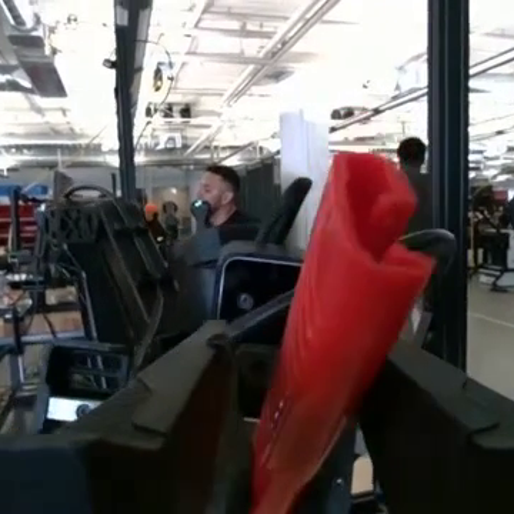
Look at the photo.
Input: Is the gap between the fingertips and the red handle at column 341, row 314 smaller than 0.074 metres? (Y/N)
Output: Y
